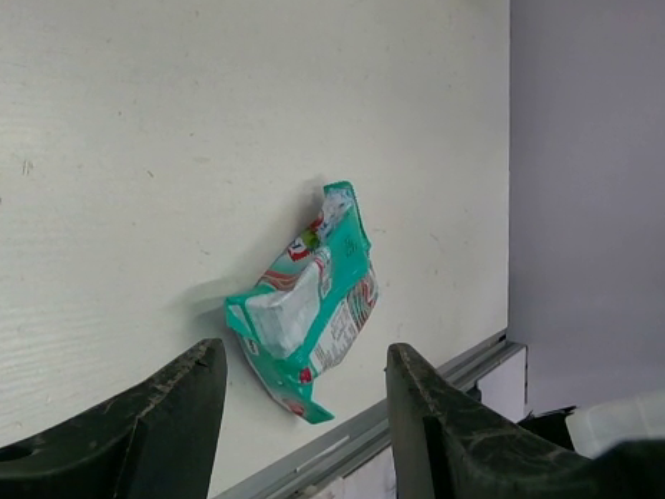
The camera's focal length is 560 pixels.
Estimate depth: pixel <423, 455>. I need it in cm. 8.9 cm
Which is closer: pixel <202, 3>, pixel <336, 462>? Pixel <202, 3>
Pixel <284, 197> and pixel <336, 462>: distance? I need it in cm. 22.5 cm
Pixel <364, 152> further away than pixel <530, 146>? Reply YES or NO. NO
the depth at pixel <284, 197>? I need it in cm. 39.5 cm
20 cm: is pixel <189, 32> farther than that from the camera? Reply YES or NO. YES
